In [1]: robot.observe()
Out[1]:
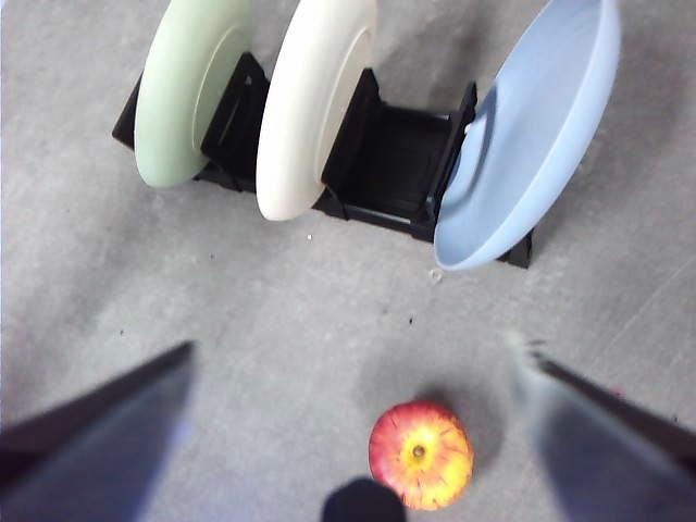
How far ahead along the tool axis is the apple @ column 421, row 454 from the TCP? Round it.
Approximately 0.14 meters
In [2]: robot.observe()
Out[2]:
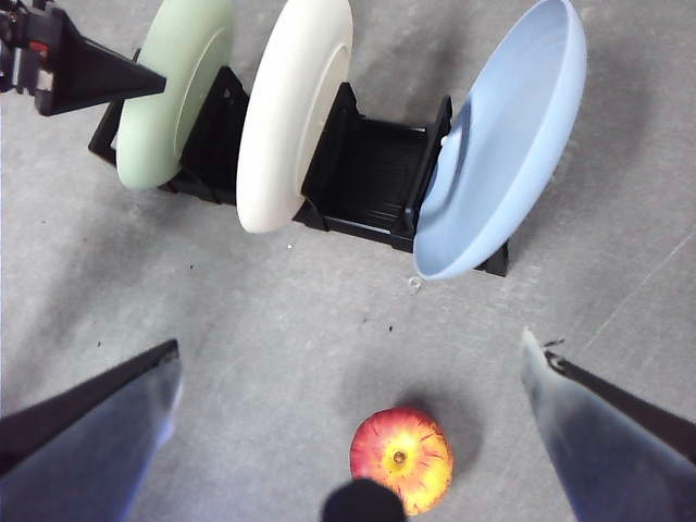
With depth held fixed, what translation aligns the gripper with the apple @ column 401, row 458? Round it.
0.03 meters to the right / 0.17 meters down
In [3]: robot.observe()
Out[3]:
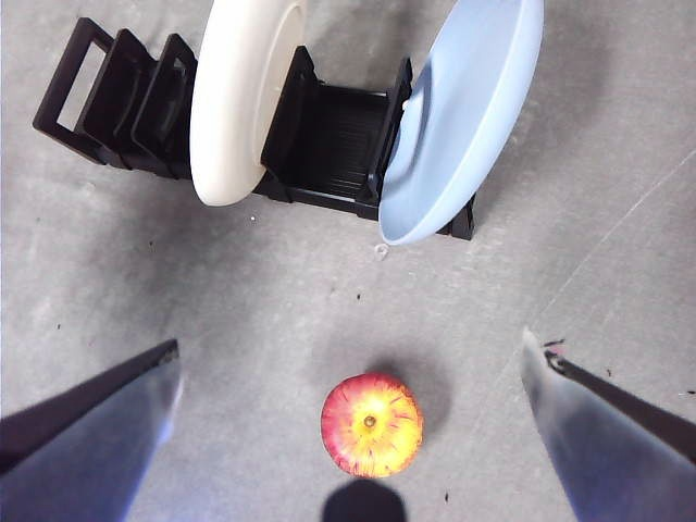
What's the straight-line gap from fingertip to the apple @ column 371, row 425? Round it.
Approximately 0.21 meters
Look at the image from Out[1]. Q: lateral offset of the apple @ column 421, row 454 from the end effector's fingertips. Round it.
0.04 meters to the right
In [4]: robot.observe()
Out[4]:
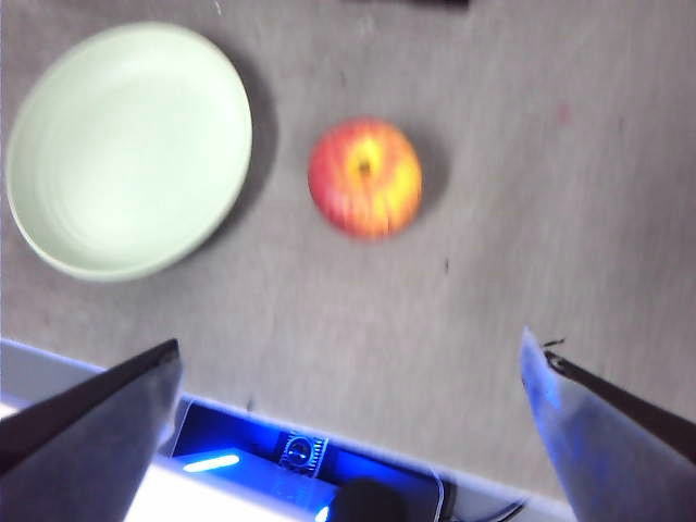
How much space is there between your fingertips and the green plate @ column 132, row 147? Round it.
Approximately 0.33 meters
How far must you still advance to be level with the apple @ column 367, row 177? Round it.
Approximately 0.17 meters
